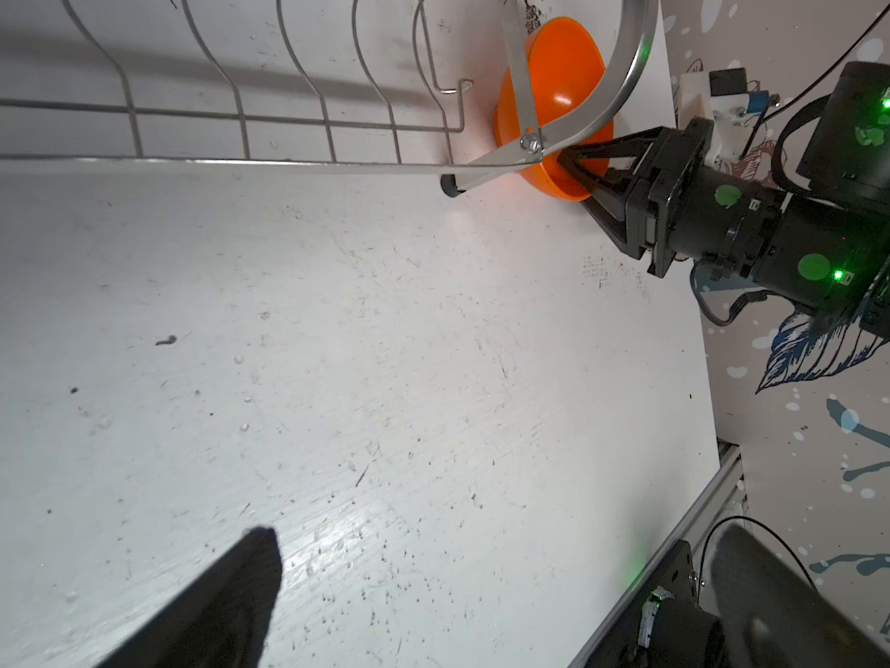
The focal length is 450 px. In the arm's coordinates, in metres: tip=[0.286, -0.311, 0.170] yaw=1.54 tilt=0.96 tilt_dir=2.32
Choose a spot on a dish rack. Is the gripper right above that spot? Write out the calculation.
Dish rack: pixel (80, 65)
Going straight down, the gripper lands at: (242, 450)
Offset right in the picture ≈ -0.069 m
Offset up in the picture ≈ 0.143 m
Picture right, in the arm's axes = (cos(yaw), sin(yaw)) = (cos(1.54), sin(1.54)) = (0.031, 1.000)
Picture up, in the arm's axes = (-sin(yaw), cos(yaw)) = (-1.000, 0.031)
Move = offset right * picture right + offset up * picture up = -0.069 * (0.031, 1.000) + 0.143 * (-1.000, 0.031) = (-0.145, -0.065) m
Goal = tip + move = (0.286, -0.311) + (-0.145, -0.065) = (0.141, -0.376) m
Length of the move = sqrt((-0.145)^2 + (-0.065)^2) = 0.159 m
Lined up (within 0.02 m)? 0.159 >= 0.02, so no
